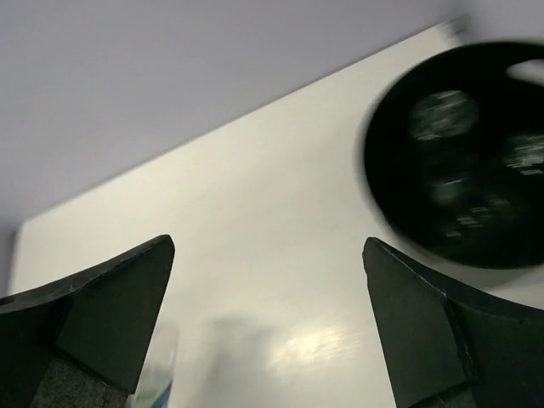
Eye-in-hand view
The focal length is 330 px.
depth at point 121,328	4.1in
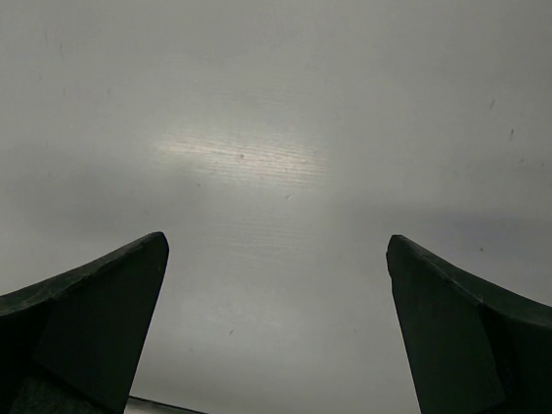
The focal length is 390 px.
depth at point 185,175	18.1in
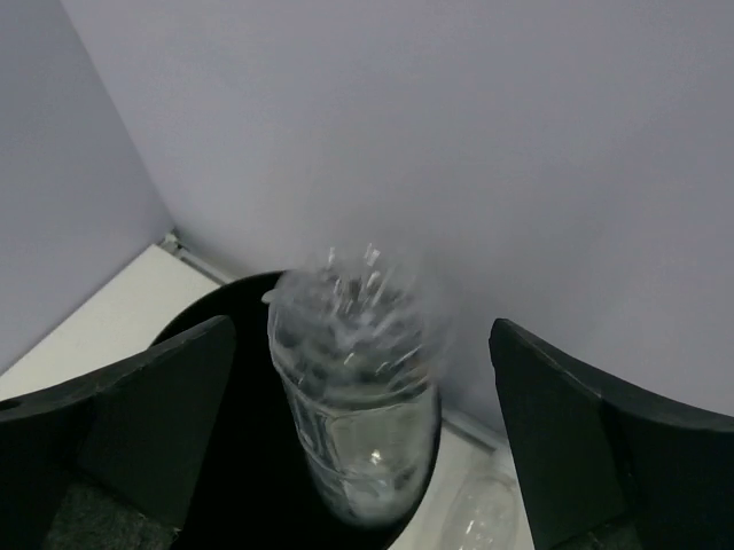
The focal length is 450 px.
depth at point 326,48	11.0in
